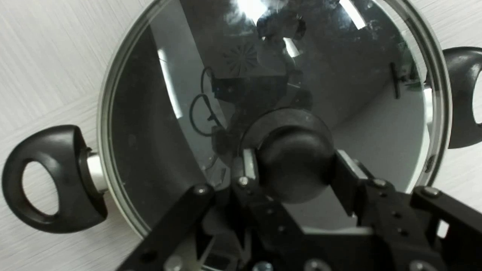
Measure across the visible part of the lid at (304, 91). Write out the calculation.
True span ≈ 25.1 cm
Edges: (99, 126), (444, 68)
Span in the image = sqrt((444 - 99)^2 + (126 - 68)^2) = 350 px
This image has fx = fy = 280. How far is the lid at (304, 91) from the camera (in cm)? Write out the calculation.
Depth = focal length * true span / span in the image = 280 * 25.1 / 350 = 20.1 cm
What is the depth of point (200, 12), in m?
0.18
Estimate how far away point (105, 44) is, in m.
0.28
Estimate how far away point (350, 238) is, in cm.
9.5
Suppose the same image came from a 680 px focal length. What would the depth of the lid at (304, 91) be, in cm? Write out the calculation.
Depth = focal length * true span / span in the image = 680 * 25.1 / 350 = 48.8 cm
